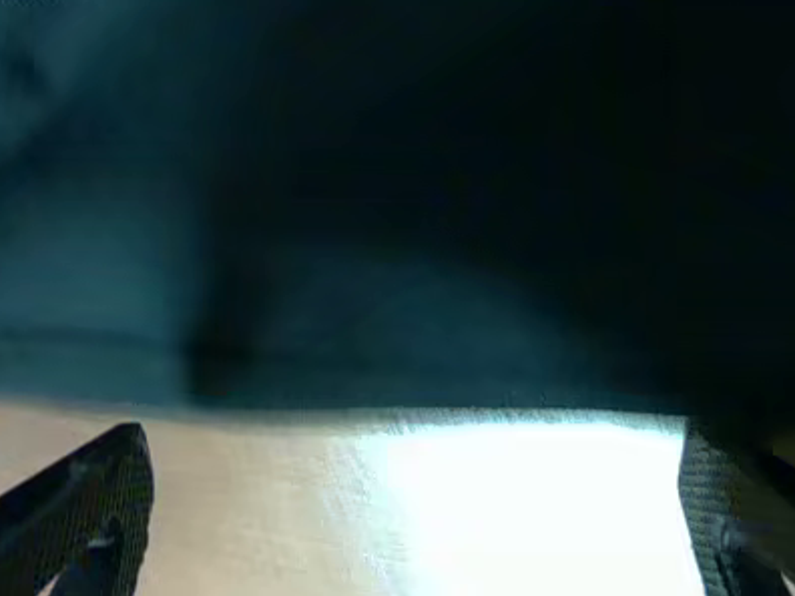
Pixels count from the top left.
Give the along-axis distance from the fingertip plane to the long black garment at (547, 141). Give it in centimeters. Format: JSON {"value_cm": 1.8}
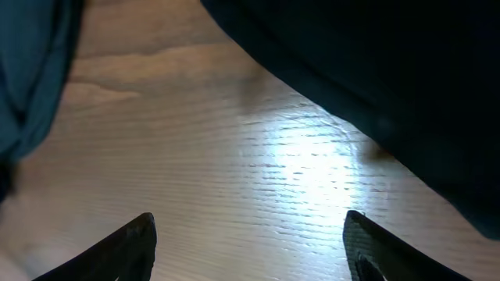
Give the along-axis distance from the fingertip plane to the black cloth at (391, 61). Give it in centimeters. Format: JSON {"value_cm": 2.0}
